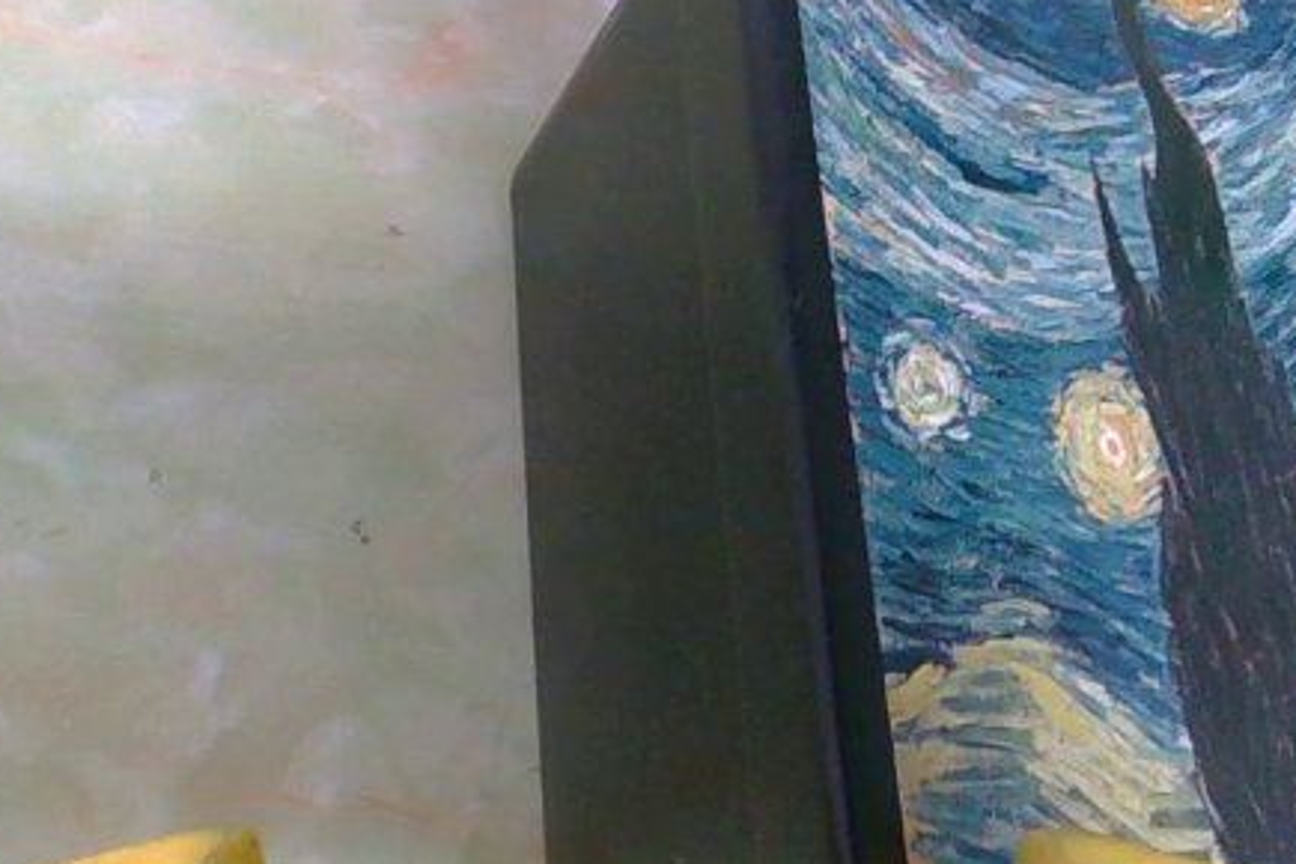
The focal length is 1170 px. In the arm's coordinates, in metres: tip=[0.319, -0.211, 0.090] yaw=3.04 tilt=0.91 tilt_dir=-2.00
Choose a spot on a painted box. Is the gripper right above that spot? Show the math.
Painted box: at (1071, 332)
Going straight down, the gripper lands at: (427, 825)
Gap right in the picture ≈ 0.040 m
Gap up in the picture ≈ 0.045 m
Picture right, in the arm's axes = (cos(yaw), sin(yaw)) = (cos(3.04), sin(3.04)) = (-0.995, 0.101)
Picture up, in the arm's axes = (-sin(yaw), cos(yaw)) = (-0.101, -0.995)
Move = gap right · picture right + gap up · picture up = 0.040 · (-0.995, 0.101) + 0.045 · (-0.101, -0.995) = (-0.044, -0.041) m
Target = tip + move = (0.319, -0.211) + (-0.044, -0.041) = (0.275, -0.252) m
Distance to move = √((-0.044)² + (-0.041)²) = 0.060 m
Lined up (within 0.02 m)? 0.060 ≥ 0.02, so no
